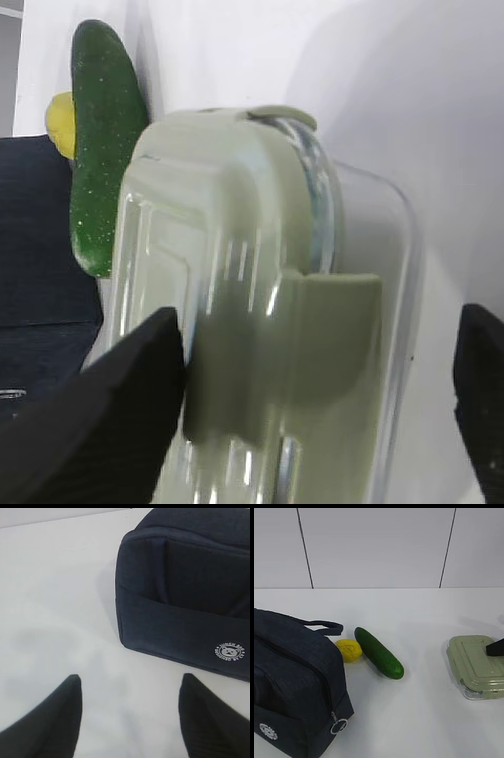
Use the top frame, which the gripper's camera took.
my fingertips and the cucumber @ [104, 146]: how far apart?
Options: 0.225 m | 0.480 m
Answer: 0.225 m
